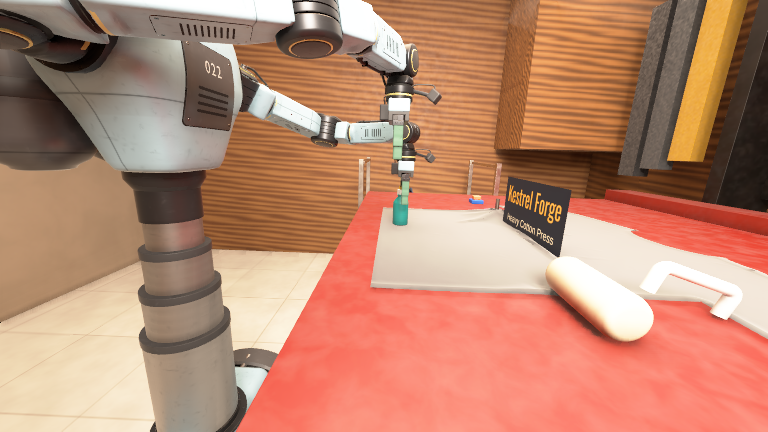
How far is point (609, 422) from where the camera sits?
10.60 inches

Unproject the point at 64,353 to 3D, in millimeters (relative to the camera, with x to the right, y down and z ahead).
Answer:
(-1548, 666, 1370)

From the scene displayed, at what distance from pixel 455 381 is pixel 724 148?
172.9cm

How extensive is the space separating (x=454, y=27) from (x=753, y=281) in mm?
2419

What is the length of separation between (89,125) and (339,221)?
229.6 cm

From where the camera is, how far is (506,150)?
2.529 metres

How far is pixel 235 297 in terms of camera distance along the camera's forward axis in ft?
6.319

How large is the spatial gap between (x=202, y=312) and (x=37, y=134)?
0.378 m

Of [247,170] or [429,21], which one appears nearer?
[429,21]

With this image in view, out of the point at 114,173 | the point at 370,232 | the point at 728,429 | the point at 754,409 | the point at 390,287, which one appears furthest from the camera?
the point at 114,173

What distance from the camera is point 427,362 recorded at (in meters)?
0.338

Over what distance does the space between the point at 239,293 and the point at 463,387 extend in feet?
6.676

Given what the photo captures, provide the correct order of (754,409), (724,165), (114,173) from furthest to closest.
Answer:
(114,173), (724,165), (754,409)

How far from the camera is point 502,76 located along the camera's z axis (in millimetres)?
2384

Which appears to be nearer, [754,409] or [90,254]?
[754,409]

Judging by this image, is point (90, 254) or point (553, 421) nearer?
point (553, 421)

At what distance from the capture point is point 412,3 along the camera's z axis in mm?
2288

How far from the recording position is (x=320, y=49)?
1.356 ft

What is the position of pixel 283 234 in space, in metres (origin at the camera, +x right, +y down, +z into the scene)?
(-0.978, 0.180, 2.752)

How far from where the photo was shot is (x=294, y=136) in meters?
2.542

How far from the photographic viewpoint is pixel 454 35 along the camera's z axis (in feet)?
7.654

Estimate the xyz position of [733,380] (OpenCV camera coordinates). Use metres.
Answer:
(0.402, 0.189, 0.326)

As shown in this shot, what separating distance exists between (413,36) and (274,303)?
2.327 metres
